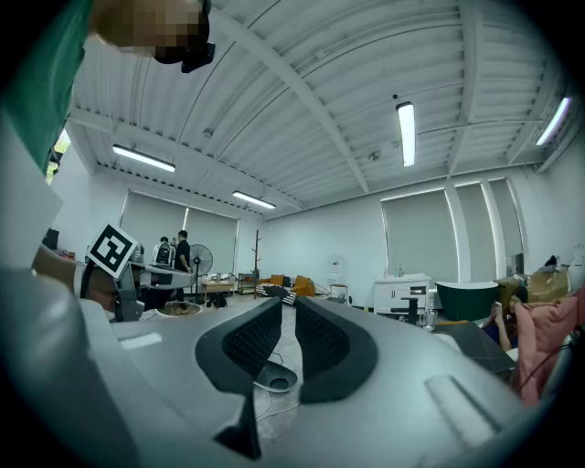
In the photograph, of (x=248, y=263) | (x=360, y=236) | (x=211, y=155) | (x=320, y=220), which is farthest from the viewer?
(x=248, y=263)

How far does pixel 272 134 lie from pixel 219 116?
74.4 centimetres

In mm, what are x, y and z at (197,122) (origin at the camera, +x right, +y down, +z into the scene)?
(-1205, -1409, 1364)

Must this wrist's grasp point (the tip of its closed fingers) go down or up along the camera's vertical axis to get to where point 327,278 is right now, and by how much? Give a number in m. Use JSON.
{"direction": "down", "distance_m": 1.087}

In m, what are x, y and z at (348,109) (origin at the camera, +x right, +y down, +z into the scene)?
(0.702, -1.412, 1.267)

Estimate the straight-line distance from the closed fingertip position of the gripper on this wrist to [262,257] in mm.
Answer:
4877

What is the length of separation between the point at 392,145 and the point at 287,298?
3516 millimetres

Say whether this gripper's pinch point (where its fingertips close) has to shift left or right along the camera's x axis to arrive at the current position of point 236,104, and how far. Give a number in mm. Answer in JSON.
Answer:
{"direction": "left", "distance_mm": 603}

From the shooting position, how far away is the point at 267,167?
8.052 feet

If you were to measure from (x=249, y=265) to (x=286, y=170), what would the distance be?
3.310 meters

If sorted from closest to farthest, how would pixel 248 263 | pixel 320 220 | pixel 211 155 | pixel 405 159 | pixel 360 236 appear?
pixel 405 159 < pixel 211 155 < pixel 360 236 < pixel 320 220 < pixel 248 263

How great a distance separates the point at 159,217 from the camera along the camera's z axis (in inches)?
113.42

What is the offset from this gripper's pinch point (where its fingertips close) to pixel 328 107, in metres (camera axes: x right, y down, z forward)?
(0.465, -1.466, 1.176)

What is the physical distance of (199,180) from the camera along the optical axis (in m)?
2.780

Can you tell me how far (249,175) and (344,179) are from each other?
1982mm

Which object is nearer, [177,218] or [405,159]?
[405,159]

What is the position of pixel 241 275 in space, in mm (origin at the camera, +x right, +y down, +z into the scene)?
(-1498, 1481, 4136)

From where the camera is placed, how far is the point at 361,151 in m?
1.829

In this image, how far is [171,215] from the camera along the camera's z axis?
3.111 meters

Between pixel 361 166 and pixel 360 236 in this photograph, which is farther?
pixel 360 236

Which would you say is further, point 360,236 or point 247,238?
point 247,238

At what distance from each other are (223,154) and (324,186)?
7.080 feet

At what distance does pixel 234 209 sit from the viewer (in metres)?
4.376

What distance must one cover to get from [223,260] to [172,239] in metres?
1.612

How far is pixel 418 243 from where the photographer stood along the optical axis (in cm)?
221.0

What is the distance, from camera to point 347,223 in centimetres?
323.6

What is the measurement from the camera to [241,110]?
130.7 centimetres
